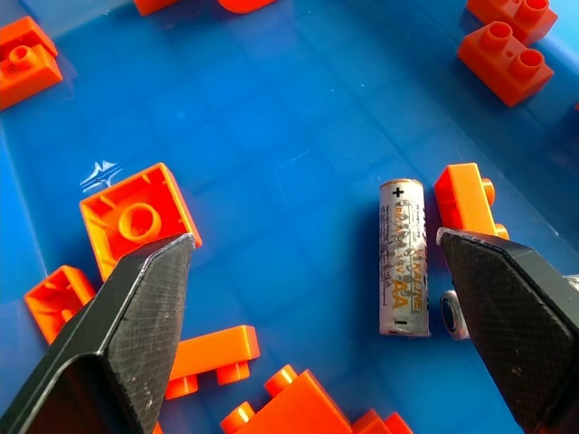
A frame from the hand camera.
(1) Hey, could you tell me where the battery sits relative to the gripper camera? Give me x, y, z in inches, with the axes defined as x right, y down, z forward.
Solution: [1.4, 0.0, 4.3]
